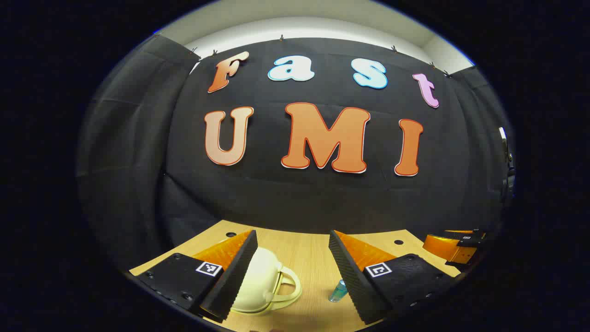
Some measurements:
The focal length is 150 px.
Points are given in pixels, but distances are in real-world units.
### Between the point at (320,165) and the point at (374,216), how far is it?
0.429 metres

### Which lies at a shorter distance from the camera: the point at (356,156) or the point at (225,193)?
the point at (356,156)

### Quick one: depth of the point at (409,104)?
0.516 metres

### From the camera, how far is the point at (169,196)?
0.727 metres

